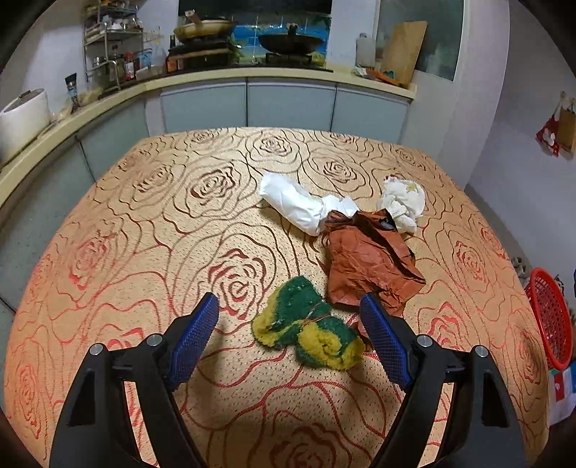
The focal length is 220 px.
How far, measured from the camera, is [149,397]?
0.042 meters

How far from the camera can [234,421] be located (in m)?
0.097

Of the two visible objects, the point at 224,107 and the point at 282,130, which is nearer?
the point at 282,130

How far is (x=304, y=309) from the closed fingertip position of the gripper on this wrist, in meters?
0.013

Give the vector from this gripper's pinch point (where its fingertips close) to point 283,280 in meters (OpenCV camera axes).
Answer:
(-0.003, -0.002, 0.040)

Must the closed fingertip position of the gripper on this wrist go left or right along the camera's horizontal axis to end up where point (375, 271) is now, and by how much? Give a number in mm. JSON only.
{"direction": "right", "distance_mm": 56}

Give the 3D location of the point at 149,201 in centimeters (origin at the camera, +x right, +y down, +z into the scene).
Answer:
(-16.7, -4.6, 23.0)

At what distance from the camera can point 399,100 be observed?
0.779 m

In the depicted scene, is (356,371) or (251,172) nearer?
(356,371)

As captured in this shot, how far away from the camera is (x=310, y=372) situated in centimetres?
12.3

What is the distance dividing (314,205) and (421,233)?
13.9 cm

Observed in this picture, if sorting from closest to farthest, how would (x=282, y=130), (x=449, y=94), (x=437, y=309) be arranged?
(x=437, y=309)
(x=282, y=130)
(x=449, y=94)

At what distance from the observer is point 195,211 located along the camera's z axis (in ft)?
0.723

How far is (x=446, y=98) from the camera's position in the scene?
568mm

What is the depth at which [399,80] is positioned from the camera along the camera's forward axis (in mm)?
750

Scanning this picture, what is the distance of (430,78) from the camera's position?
0.610 metres

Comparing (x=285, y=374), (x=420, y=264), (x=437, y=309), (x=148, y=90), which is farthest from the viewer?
(x=148, y=90)

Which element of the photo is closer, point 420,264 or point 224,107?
point 420,264

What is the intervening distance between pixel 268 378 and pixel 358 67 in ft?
5.103

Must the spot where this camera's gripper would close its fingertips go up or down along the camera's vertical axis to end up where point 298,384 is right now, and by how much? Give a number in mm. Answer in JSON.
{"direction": "down", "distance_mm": 56}

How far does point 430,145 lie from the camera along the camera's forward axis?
74.2 cm

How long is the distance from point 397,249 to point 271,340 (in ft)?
0.325

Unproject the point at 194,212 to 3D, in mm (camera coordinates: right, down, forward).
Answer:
(-99, -29, 220)

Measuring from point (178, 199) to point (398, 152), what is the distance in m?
0.399

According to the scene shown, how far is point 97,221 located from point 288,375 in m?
0.273

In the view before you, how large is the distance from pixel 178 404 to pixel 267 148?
1.136ft

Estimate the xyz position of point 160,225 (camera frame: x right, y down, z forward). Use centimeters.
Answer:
(-13.2, -1.4, 20.3)
